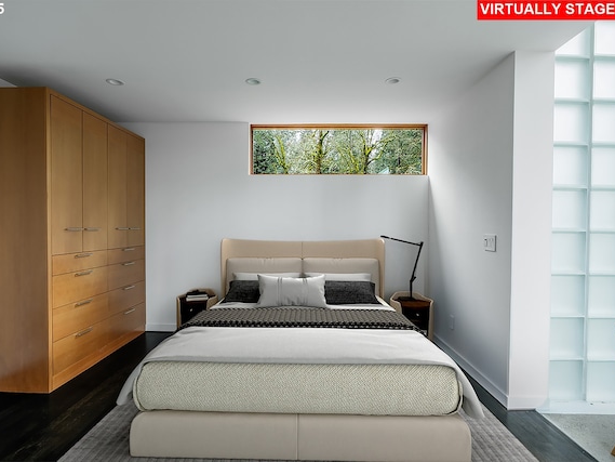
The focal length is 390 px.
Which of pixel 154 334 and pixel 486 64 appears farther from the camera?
pixel 154 334

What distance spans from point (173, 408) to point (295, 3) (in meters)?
2.24

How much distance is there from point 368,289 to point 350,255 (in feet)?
2.18

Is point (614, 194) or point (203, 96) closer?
point (614, 194)

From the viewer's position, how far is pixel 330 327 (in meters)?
2.78

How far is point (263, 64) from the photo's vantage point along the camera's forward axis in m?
2.84

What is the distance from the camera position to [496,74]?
2919mm

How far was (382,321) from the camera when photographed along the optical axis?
2.83 metres

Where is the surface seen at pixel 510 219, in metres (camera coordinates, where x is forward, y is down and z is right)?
(2.69, -0.08, 1.39)

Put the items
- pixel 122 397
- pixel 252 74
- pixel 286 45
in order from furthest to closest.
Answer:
pixel 252 74 → pixel 286 45 → pixel 122 397

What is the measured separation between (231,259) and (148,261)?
102cm

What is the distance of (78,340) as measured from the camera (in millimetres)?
3233

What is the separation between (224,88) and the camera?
333cm

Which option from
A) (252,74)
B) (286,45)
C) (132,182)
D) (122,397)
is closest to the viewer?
(122,397)

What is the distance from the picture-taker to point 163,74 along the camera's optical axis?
9.90 feet

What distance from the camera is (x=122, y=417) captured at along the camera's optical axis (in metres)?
2.50

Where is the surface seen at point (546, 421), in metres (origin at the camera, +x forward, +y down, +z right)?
(2.53, 1.22, 1.54)

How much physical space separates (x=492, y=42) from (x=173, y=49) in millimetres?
2085

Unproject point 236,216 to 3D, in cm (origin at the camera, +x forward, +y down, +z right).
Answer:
(447, -16, -82)

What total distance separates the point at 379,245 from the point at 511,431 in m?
2.29

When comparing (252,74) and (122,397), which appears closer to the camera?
(122,397)

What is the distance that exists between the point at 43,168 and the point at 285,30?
6.60 ft

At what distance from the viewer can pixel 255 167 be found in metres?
4.57
